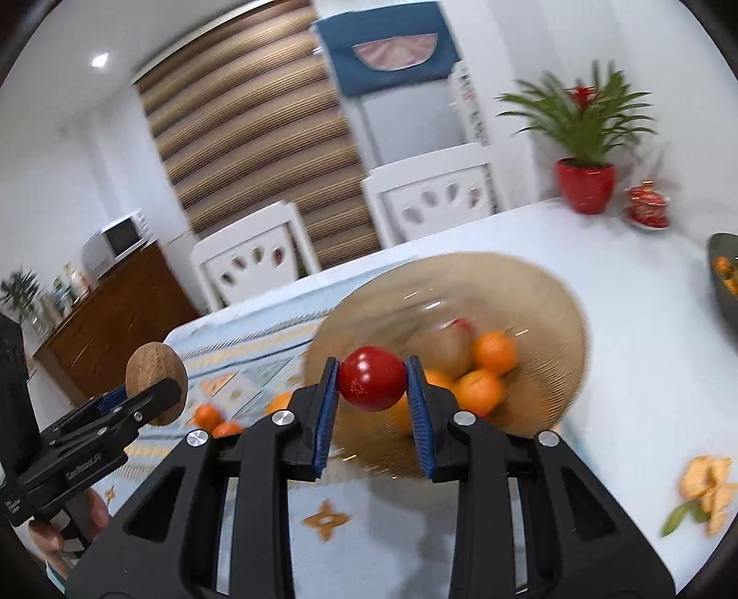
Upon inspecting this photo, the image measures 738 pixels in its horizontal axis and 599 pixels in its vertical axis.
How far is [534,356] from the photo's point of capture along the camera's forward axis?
246 millimetres

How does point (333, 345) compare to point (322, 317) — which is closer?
point (333, 345)

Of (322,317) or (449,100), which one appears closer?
(322,317)

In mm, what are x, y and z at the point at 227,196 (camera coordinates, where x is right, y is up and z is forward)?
(-951, 663, 1663)

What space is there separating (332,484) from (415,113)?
3.902 feet

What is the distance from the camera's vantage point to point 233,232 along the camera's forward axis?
2.420ft

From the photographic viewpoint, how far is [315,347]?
0.300m

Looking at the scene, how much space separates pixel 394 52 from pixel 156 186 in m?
1.775

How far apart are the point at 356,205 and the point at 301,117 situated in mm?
692

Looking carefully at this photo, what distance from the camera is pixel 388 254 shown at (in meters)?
0.613

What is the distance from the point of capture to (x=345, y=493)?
0.700 ft

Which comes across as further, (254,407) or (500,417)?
(254,407)

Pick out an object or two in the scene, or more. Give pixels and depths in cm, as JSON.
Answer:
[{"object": "ribbed amber bowl", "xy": [544, 295], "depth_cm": 25.2}, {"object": "red tomato", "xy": [372, 379], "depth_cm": 10.8}]

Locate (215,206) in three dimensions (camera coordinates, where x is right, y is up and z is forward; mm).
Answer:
(-1051, 609, 1680)

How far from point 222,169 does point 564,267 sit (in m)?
1.916

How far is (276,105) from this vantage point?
55.88 inches

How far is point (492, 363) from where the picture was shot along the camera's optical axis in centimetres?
24.5

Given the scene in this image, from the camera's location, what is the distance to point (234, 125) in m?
1.434
